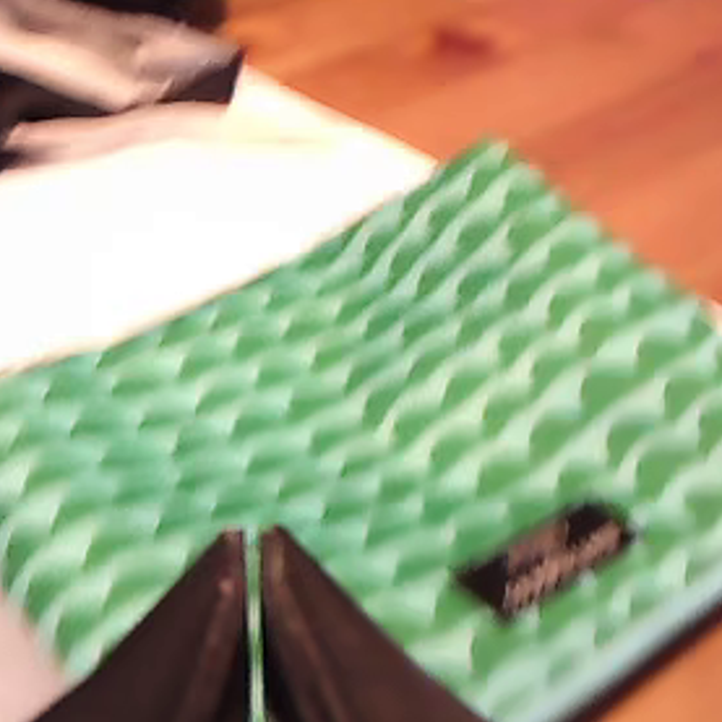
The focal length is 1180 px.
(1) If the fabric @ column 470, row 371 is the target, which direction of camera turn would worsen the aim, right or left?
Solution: left
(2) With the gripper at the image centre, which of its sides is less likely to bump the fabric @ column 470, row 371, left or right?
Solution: left
